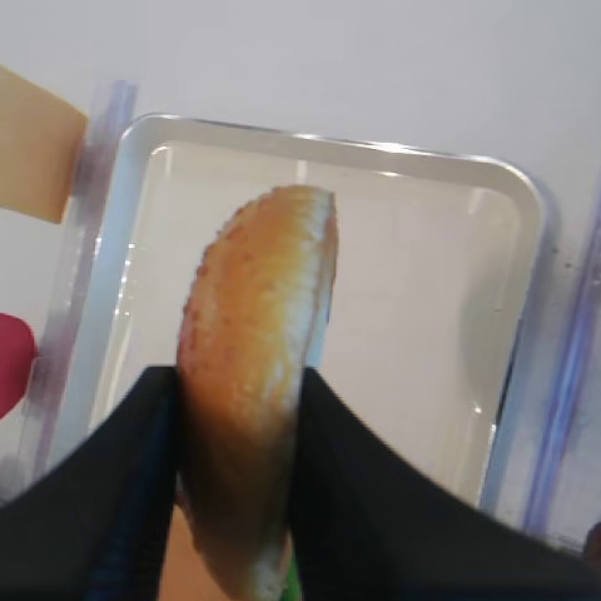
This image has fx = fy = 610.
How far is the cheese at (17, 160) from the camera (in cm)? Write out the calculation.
Physical span ≈ 7.9 cm
Edges: (6, 207), (37, 87)
Span in pixels = √((37 − 6)² + (207 − 87)²) = 124 px
Depth = focal length × physical span / span in pixels = 610 × 7.9 / 124 = 38.9 cm
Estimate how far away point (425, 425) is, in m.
0.329
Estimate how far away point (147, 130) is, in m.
0.405
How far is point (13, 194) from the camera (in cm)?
39.2
